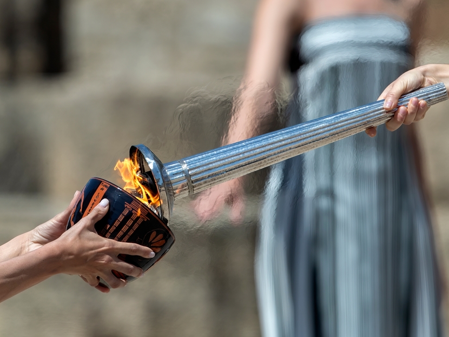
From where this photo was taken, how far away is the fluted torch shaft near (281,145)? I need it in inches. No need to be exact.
Estimated at 56 in.
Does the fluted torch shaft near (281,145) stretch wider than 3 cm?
Yes.
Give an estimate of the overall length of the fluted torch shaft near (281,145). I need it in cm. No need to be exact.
It's 49 cm long.
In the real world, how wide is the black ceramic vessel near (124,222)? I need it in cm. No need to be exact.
About 16 cm.
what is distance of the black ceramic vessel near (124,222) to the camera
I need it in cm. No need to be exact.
I'd say 128 cm.
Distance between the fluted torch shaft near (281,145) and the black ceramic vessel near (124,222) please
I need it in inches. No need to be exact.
approx 12 in
